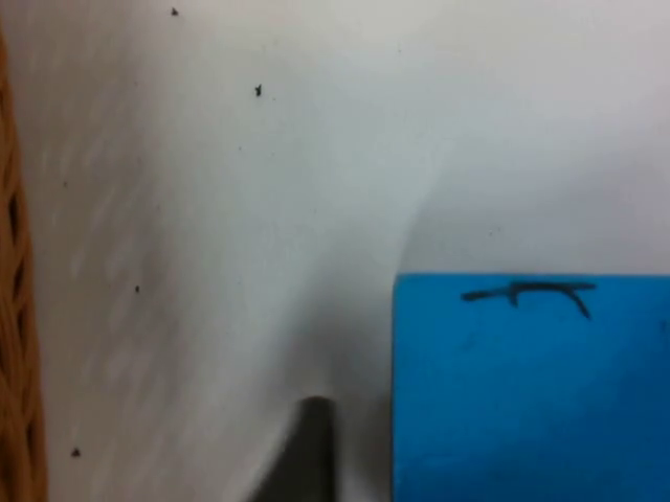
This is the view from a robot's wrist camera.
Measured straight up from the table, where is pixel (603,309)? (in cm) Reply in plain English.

Its height is 5.1 cm.

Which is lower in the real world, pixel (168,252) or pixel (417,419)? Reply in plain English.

It's pixel (168,252).

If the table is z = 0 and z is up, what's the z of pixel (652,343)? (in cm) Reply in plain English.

It's 5.1 cm up.

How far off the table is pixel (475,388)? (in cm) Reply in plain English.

It's 5.3 cm up.

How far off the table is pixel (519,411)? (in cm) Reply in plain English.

It's 5.2 cm up.

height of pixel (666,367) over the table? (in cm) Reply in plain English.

Its height is 5.1 cm.

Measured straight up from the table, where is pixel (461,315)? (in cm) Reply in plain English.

Its height is 5.3 cm.

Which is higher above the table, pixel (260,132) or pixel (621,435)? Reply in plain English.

It's pixel (621,435).

